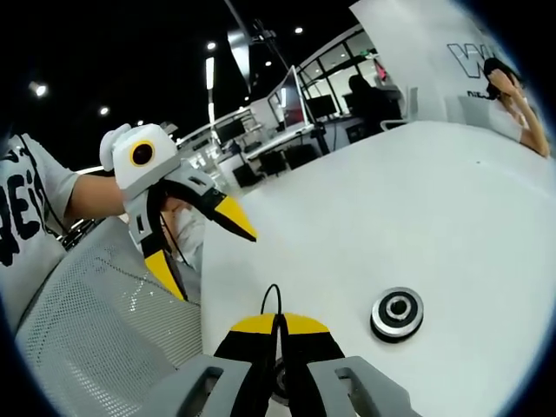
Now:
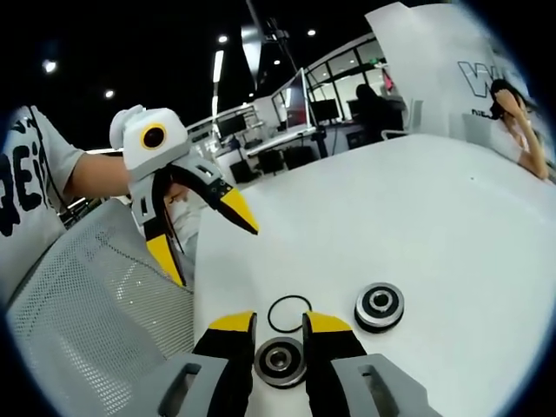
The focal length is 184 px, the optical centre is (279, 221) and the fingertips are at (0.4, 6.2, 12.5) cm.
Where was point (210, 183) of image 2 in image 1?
[203, 194]
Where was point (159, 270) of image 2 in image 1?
[162, 286]
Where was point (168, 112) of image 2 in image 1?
[155, 128]
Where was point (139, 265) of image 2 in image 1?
[142, 281]
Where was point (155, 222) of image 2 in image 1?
[152, 239]
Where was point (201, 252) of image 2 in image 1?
[207, 262]
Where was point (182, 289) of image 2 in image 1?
[189, 301]
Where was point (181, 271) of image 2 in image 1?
[181, 286]
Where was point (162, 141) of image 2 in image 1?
[151, 157]
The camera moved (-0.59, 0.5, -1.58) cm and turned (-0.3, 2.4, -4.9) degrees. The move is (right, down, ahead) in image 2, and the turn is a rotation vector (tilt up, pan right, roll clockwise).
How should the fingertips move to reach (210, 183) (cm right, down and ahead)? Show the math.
In image 1: (203, 194)
Lens distortion: small
With the camera's turn undone = (203, 194) rotated by (0.3, -2.4, 4.9) degrees = (196, 186)
Parallax in x = 196 - 210 = -14 px
Pixels from centre = 196 - 279 = -83 px
Depth = (focal length · move right - pixels from centre · move ahead) / parallax = (184 · (-0.59) - (-83) · (-1.58)) / (-14) = (-108.56 - 131.14) / (-14) = -239.7 / (-14) = 17.1 cm
Right of the camera ≈ -6.8 cm
Down from the camera ≈ -3.8 cm
From the fingertips = (right, down, depth) - fingertips = (-6.8, -3.8, 17.1) - (0.4, 6.2, 12.5) = (-7.2, -10.0, 4.6) cm
Between the fingers? no
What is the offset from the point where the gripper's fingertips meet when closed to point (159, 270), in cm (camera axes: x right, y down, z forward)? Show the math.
In image 1: (162, 286)
Lens distortion: too large to triangulate
Depth by eye ≈ 21.4 cm
Right of the camera ≈ -17.0 cm
Down from the camera ≈ 7.0 cm
From the fingertips = (right, down, depth) - fingertips = (-17.0, 7.0, 21.4) - (0.4, 6.2, 12.5) = (-17.4, 0.8, 8.9) cm
Between the fingers? no
